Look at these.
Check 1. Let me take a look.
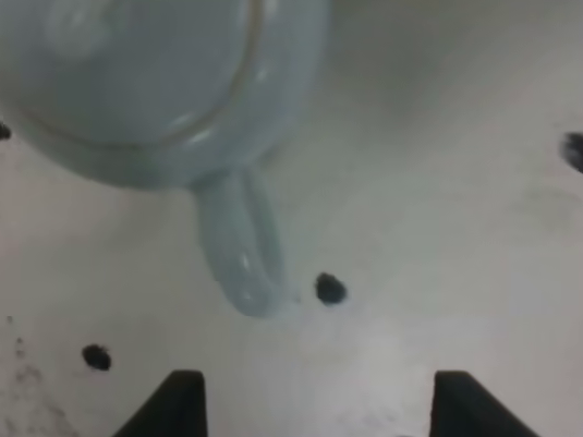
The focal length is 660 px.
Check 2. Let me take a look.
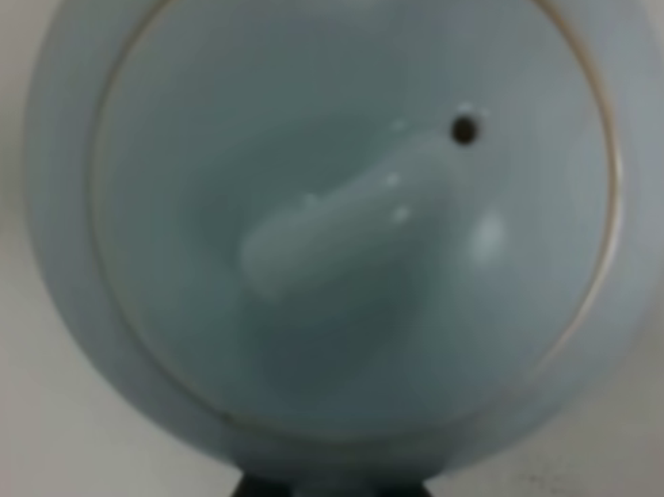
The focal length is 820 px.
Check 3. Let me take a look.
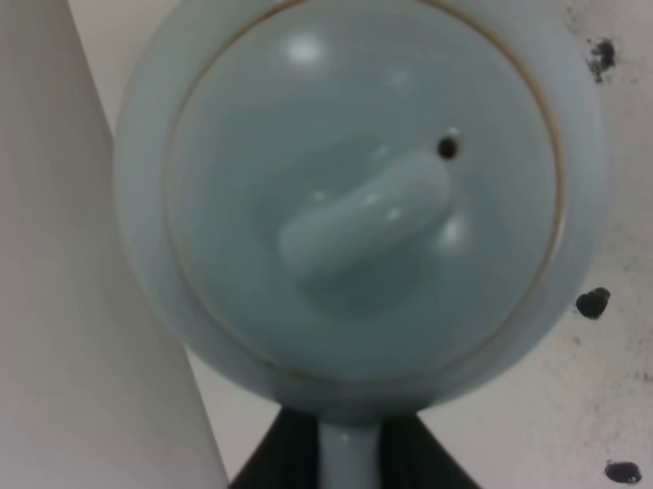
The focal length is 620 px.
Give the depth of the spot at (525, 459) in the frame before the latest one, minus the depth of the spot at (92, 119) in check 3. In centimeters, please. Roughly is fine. -9 cm.
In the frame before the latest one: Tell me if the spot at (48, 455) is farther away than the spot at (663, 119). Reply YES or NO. YES.
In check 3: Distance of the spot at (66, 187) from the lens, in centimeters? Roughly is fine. 30 cm.
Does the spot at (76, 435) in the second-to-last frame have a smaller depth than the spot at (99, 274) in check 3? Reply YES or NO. YES.
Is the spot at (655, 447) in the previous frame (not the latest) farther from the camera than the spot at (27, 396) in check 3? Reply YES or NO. NO.
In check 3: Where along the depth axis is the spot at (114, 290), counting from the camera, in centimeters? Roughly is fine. 33 cm.
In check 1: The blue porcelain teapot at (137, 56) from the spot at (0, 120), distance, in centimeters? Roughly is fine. 10 cm.
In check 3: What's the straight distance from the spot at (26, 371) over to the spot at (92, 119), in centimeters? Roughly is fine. 12 cm.
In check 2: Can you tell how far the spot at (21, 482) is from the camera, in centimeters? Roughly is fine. 27 cm.
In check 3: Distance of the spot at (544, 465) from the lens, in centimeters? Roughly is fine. 23 cm.
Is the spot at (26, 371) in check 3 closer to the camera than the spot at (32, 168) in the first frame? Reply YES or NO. NO.
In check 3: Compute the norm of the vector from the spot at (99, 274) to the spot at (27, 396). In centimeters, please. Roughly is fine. 7 cm.
